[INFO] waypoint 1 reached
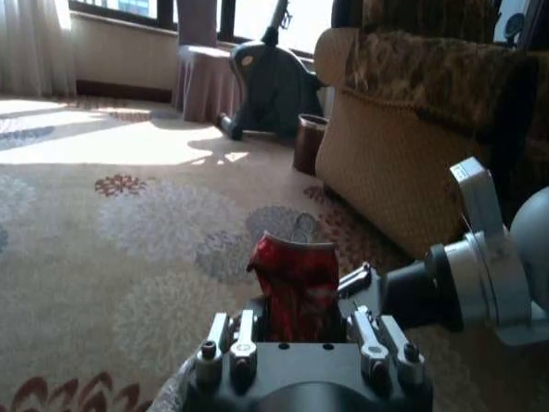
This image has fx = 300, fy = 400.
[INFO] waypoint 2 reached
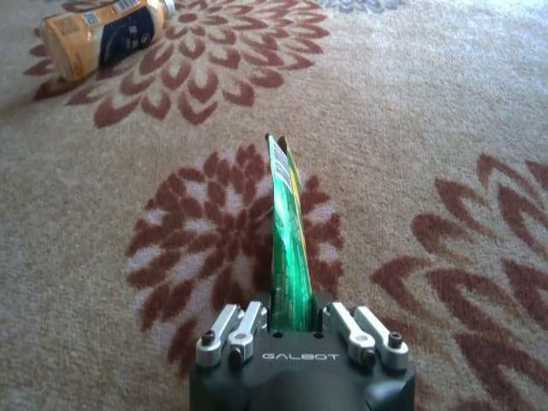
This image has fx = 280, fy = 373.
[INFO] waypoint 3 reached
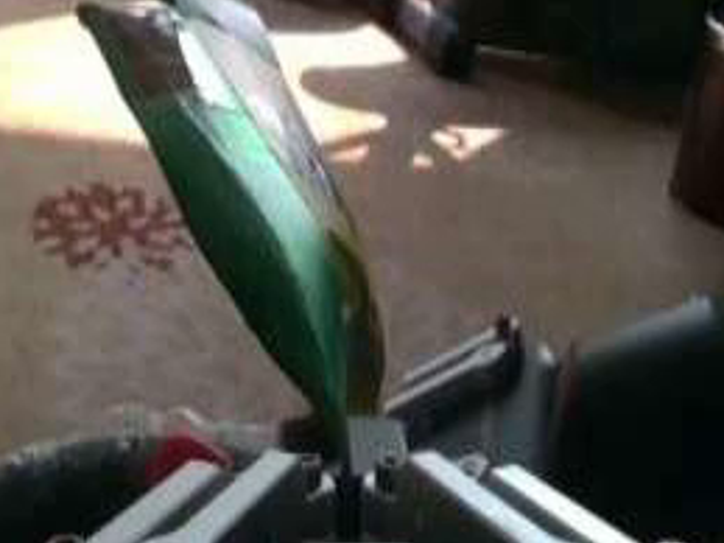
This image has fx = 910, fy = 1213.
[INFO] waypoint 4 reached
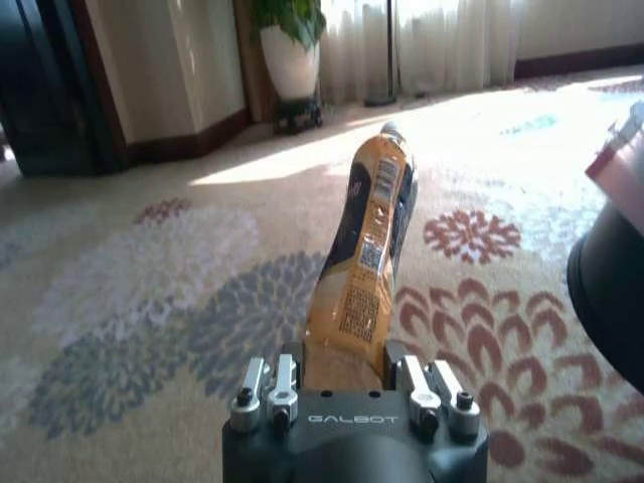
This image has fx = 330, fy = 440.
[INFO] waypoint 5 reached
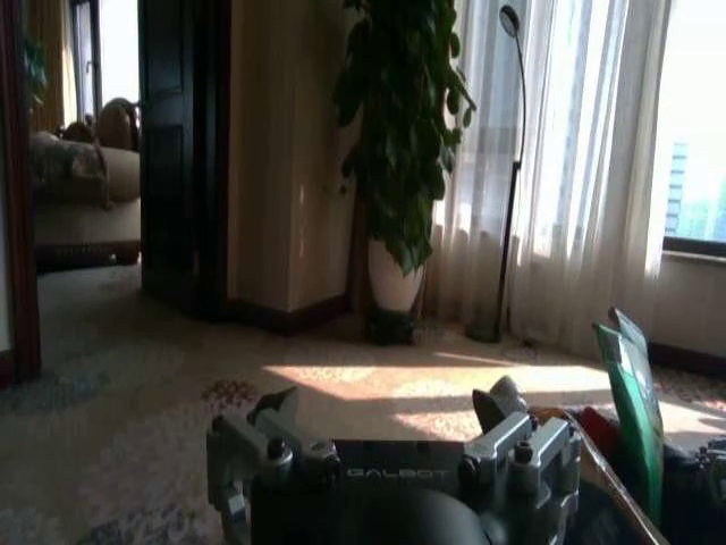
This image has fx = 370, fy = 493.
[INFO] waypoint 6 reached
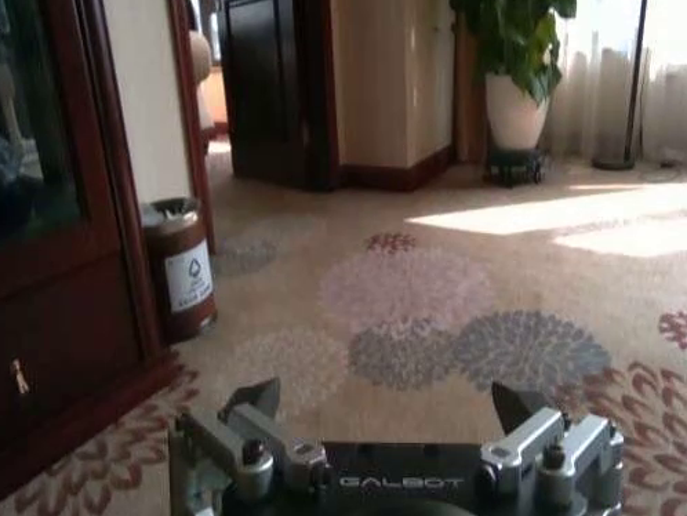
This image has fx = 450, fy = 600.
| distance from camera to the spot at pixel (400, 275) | 1.48 m |
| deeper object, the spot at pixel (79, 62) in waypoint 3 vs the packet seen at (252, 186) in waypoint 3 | The spot at pixel (79, 62) in waypoint 3 |
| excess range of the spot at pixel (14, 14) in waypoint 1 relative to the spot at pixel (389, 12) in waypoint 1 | 0.81 m |
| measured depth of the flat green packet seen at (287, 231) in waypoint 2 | 0.21 m |
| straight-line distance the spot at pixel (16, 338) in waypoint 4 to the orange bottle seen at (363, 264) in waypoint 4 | 0.83 m |
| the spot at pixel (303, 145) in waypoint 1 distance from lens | 1.90 m |
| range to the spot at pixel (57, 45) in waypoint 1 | 2.33 m |
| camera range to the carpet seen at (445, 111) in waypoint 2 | 0.40 m |
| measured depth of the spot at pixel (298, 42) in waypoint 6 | 2.29 m |
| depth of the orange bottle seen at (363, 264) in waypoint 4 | 0.22 m |
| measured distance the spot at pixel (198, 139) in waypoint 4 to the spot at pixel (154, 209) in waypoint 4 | 0.60 m |
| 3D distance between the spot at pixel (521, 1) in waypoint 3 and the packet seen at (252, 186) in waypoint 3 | 2.03 m |
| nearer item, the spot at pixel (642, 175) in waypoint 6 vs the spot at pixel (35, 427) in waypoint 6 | The spot at pixel (35, 427) in waypoint 6 |
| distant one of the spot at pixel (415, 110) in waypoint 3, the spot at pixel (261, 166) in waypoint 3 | The spot at pixel (415, 110) in waypoint 3 |
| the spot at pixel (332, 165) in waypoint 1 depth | 1.61 m |
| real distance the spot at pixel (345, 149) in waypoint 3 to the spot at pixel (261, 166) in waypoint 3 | 1.31 m |
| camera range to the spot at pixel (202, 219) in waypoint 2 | 0.29 m |
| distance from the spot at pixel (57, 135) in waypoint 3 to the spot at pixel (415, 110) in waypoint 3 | 0.71 m |
